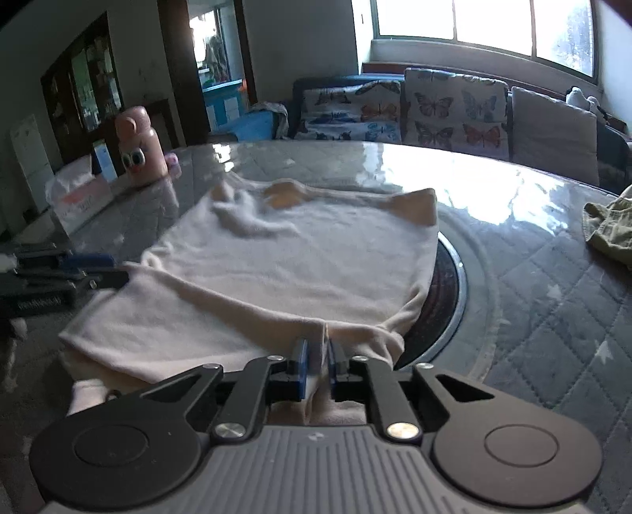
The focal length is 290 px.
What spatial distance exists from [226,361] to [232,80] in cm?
429.9

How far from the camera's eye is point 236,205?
0.338 m

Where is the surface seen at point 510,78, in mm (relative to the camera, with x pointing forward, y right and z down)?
(1545, 1531, -1537)

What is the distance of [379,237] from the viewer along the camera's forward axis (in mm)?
273

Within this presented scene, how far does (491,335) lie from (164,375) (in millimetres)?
219

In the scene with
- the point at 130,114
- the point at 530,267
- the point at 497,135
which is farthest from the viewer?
the point at 497,135

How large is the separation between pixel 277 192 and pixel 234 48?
4.176 m

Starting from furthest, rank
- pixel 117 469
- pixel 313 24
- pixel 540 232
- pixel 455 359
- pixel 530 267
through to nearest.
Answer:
pixel 313 24 → pixel 540 232 → pixel 530 267 → pixel 455 359 → pixel 117 469

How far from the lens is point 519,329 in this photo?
0.572ft

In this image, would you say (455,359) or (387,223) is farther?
(387,223)

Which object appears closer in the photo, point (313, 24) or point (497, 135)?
point (497, 135)

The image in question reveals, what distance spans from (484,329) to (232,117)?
12.023ft

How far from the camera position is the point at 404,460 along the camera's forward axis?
0.148ft

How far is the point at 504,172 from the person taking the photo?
37.8 centimetres

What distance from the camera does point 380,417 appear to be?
6.1 cm

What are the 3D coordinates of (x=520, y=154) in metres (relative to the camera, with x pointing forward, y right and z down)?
(1.248, 1.134, -0.660)

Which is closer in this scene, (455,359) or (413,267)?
(455,359)

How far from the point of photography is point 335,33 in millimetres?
1424

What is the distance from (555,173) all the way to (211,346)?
1.806 m

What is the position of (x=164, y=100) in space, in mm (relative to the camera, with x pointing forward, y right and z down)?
(2050, -1391, -1560)

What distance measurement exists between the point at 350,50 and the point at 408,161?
5.456 ft

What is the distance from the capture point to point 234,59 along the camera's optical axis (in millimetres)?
3135

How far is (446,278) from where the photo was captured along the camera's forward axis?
0.226 metres
